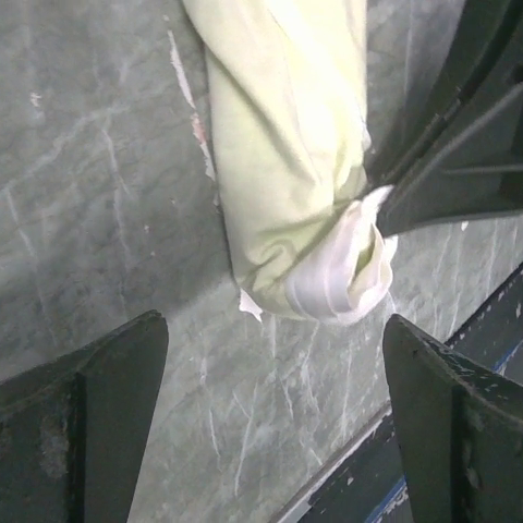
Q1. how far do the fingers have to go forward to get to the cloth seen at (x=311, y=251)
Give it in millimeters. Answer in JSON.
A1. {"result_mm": 34}

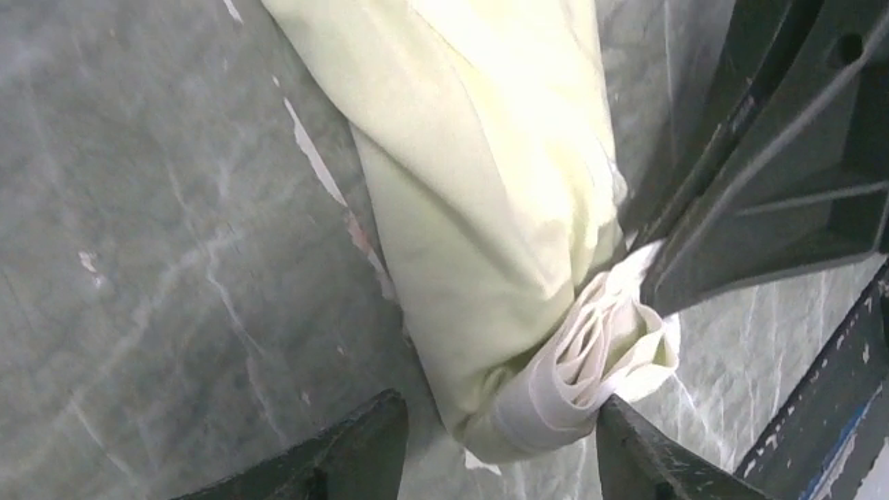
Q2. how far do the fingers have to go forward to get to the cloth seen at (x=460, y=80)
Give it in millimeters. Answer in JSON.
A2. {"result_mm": 47}

